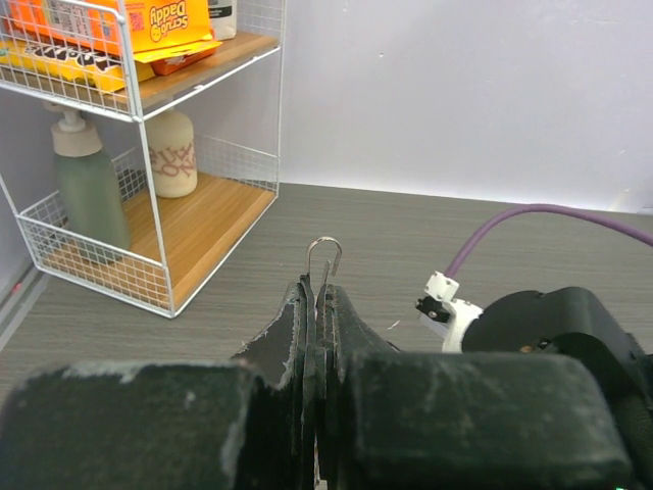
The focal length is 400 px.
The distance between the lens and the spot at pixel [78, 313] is 451 mm.
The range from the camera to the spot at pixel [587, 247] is 705 mm.
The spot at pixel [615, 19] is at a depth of 624 mm.
